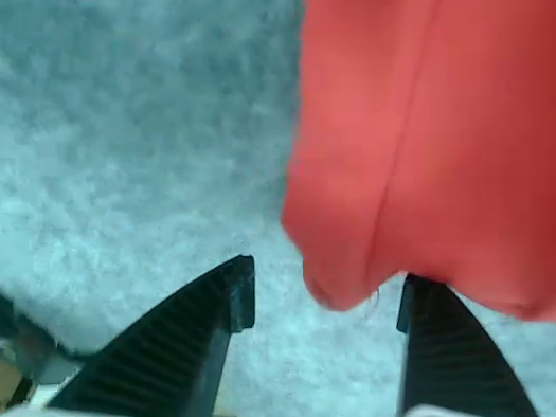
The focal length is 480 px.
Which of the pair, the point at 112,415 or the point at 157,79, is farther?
the point at 157,79

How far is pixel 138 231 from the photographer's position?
0.158 m

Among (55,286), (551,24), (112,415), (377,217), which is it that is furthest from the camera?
(55,286)

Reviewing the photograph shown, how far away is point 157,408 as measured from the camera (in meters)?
0.081

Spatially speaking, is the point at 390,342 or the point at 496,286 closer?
the point at 496,286

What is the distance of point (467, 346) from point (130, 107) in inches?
3.79

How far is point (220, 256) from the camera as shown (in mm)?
163

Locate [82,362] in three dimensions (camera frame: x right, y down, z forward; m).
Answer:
(-0.091, 0.071, 0.226)

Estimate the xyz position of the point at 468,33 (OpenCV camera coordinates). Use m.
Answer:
(0.042, -0.038, 0.105)

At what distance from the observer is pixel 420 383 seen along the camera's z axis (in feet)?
0.281

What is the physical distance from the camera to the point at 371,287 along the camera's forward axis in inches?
6.20

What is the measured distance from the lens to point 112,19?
4.21 inches

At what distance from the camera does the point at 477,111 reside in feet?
0.383

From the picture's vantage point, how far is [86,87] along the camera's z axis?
0.393 ft

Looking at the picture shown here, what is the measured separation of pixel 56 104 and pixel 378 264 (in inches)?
4.03

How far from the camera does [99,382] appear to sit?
0.276ft

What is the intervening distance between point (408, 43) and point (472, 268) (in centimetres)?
7.3

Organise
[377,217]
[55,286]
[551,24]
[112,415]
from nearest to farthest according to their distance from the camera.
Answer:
[112,415]
[551,24]
[377,217]
[55,286]

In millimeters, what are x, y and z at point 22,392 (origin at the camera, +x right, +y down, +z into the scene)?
(-133, 96, 254)

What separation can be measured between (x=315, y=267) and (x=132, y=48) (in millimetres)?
86

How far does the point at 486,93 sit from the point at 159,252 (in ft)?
0.367

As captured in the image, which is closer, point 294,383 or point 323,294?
point 323,294

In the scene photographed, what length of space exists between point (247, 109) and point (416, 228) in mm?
59
